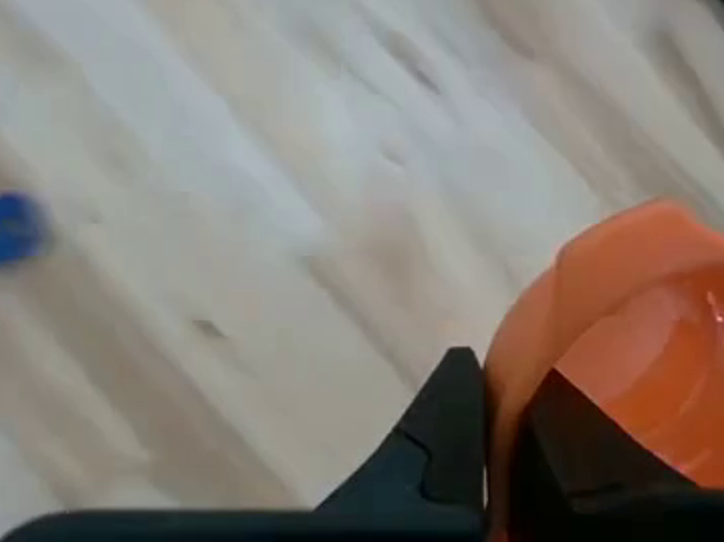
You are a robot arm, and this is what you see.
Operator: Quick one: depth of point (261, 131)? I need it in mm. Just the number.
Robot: 313
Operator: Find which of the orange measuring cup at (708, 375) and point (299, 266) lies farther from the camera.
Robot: point (299, 266)
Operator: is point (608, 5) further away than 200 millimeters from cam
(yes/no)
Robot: Yes.
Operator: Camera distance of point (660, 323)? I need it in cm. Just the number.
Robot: 13
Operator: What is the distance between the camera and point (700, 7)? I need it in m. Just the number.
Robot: 0.32
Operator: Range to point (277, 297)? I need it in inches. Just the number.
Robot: 12
